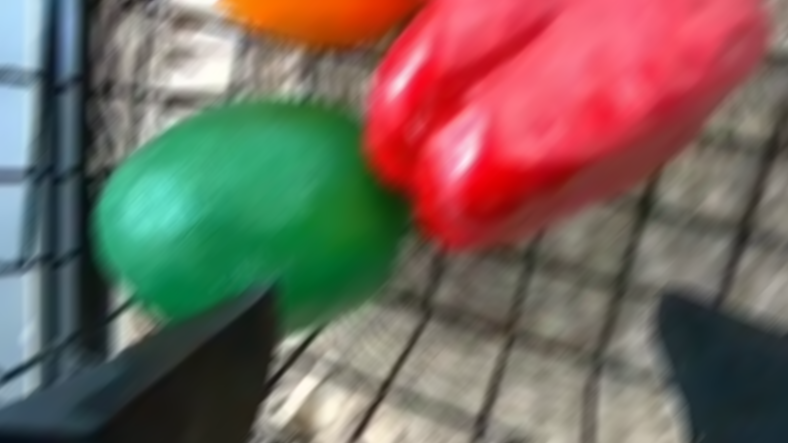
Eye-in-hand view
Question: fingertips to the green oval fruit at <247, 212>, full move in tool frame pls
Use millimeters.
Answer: 53 mm to the left, then 11 mm up, then 27 mm forward.

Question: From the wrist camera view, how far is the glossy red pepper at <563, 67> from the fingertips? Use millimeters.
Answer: 50 mm.

